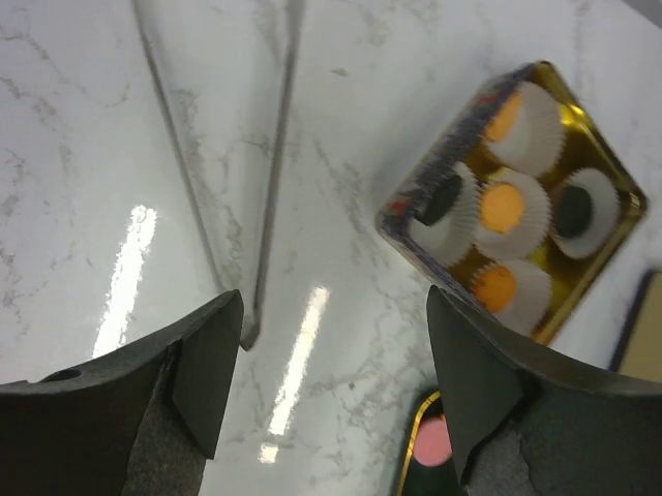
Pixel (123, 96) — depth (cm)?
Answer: around 26.5 centimeters
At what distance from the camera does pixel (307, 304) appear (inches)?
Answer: around 12.6 inches
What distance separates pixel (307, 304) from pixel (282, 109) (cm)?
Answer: around 14.9 centimeters
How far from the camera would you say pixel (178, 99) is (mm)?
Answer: around 275 millimeters
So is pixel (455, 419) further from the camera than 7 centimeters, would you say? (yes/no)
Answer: yes
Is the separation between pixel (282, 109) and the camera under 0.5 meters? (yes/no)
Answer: yes
